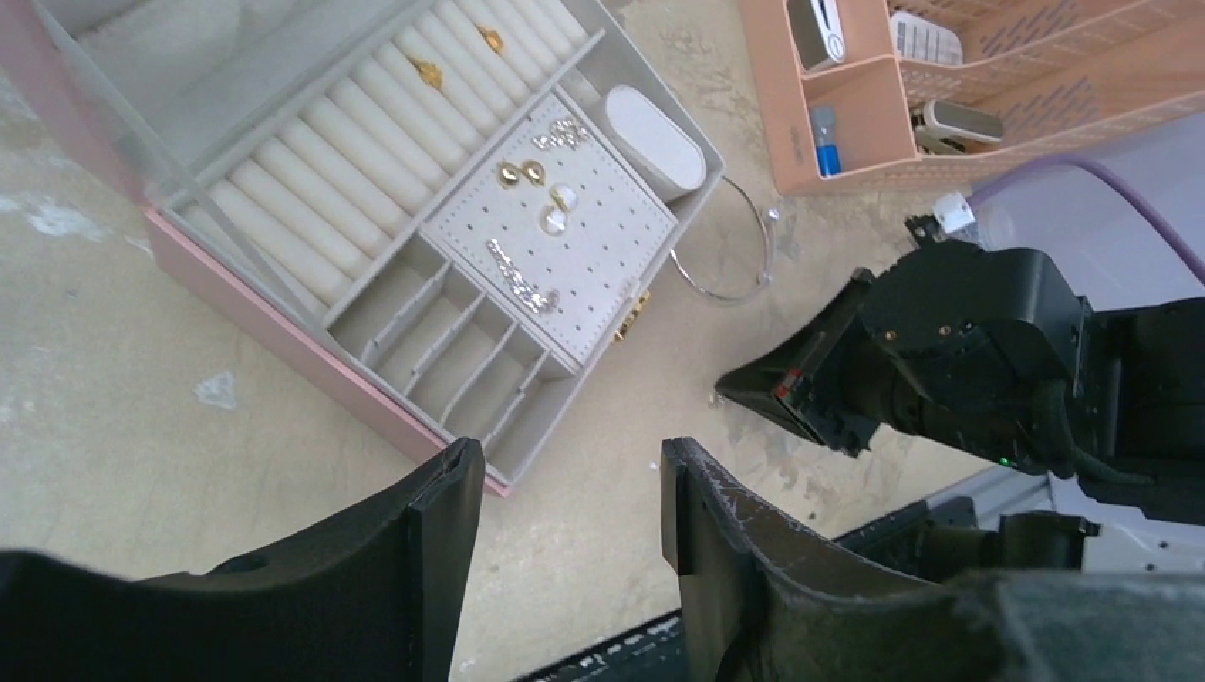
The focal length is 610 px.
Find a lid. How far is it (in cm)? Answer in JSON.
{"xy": [650, 135], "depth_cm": 32.4}
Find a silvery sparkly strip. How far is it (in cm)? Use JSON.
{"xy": [542, 304], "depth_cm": 28.3}
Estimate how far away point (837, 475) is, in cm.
51.8
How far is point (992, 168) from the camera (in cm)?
61.8
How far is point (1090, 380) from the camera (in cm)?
24.8
